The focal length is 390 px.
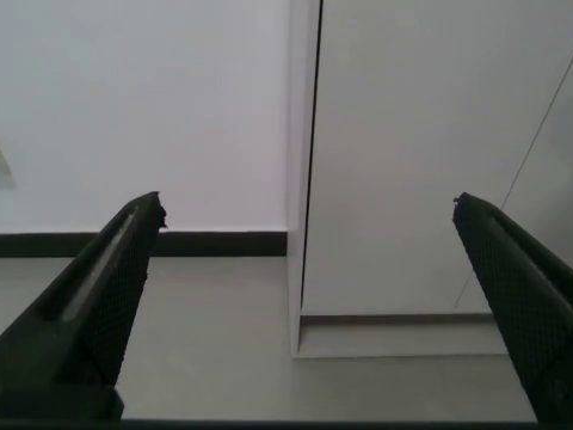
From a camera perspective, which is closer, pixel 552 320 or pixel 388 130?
pixel 552 320

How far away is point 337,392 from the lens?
1.850 feet

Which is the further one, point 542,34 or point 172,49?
point 172,49

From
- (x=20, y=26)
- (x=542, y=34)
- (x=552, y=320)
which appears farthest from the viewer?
(x=20, y=26)

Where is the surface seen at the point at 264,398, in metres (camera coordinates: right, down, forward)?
(-0.033, 0.263, 0.551)

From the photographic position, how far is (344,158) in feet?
1.190

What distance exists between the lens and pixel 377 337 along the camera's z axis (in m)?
0.607

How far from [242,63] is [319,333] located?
40.9cm

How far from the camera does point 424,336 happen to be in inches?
24.46

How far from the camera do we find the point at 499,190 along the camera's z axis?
15.57 inches

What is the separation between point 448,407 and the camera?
56.1cm

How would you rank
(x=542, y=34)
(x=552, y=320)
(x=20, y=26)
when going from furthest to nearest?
(x=20, y=26) > (x=542, y=34) > (x=552, y=320)

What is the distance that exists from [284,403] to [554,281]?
52.3 cm

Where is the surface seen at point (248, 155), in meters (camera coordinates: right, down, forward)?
(-0.060, -0.092, 0.609)

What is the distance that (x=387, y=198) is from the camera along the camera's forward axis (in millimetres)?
396

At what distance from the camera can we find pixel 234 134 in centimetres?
58.5

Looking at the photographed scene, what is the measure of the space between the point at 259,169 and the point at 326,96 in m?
0.310

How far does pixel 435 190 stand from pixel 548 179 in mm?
112

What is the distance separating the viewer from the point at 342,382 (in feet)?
1.883

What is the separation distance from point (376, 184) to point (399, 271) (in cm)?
13.7

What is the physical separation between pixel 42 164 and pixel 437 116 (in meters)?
0.574

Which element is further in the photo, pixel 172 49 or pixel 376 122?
pixel 172 49

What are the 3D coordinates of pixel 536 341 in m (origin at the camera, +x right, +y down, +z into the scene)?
(0.058, 0.029, 0.091)
